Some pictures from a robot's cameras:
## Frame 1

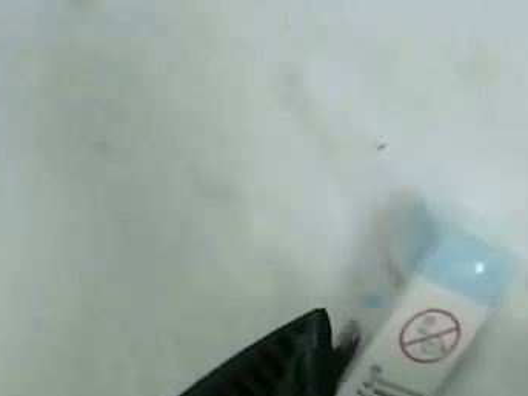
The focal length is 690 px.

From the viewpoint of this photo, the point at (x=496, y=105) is 12.2 centimetres away.
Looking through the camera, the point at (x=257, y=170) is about 14.3 centimetres away.
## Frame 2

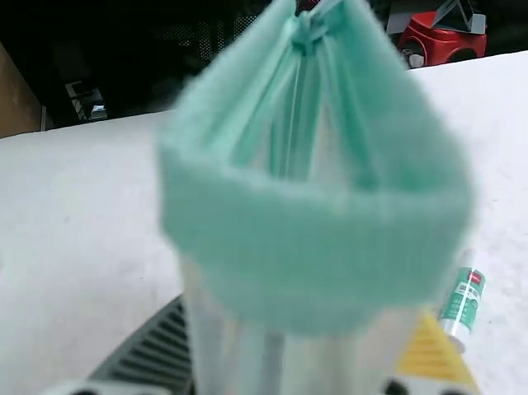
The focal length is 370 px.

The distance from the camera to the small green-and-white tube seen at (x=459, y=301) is 25.8 centimetres.
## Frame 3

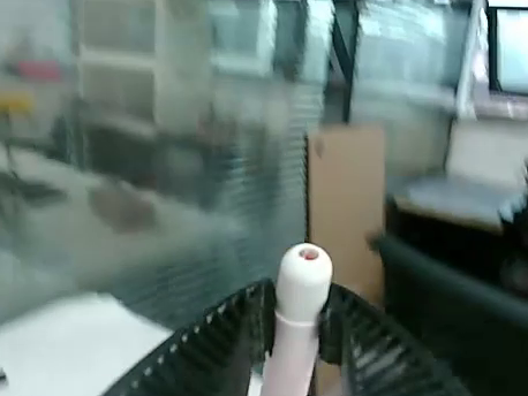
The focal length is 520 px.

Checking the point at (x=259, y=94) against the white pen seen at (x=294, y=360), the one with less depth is the white pen seen at (x=294, y=360).
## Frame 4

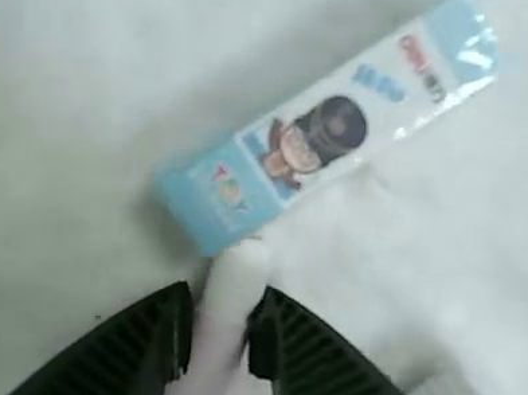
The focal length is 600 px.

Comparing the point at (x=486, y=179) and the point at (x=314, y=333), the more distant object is the point at (x=486, y=179).
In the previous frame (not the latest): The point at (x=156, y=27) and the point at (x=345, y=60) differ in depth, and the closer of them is the point at (x=156, y=27).
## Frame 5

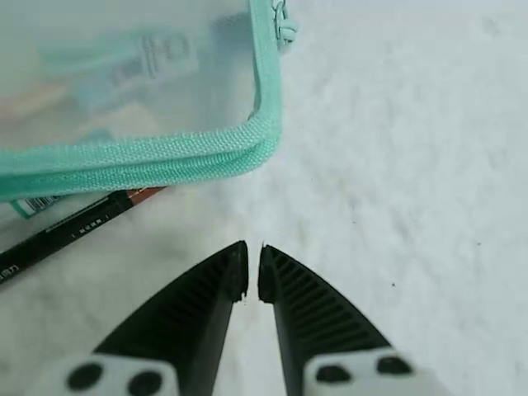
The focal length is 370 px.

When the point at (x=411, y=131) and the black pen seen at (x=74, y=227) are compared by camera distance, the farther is the point at (x=411, y=131).
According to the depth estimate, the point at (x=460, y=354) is 16.6 centimetres from the camera.
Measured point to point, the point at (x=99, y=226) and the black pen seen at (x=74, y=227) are 1.8 centimetres apart.
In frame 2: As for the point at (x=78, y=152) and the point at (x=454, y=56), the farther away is the point at (x=454, y=56).
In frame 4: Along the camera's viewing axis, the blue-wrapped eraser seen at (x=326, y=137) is 13.1 centimetres out.
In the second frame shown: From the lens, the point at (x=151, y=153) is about 40.3 centimetres away.
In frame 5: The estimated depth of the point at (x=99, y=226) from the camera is 17.4 centimetres.
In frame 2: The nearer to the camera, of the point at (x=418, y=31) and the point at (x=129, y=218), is the point at (x=129, y=218).
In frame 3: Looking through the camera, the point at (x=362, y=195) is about 143.4 centimetres away.
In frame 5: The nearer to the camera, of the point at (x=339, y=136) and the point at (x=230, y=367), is the point at (x=230, y=367).
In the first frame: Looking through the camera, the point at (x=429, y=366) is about 12.5 centimetres away.
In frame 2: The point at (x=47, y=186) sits 36.6 centimetres from the camera.
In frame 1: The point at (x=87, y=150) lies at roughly 15.8 centimetres from the camera.
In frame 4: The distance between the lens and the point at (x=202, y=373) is 13.7 centimetres.
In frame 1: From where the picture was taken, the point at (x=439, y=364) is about 12.4 centimetres away.
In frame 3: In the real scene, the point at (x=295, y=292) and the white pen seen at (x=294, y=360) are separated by 2.0 centimetres, point to point.
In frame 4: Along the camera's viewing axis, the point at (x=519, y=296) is 14.9 centimetres out.
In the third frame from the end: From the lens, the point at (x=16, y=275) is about 78.6 centimetres away.
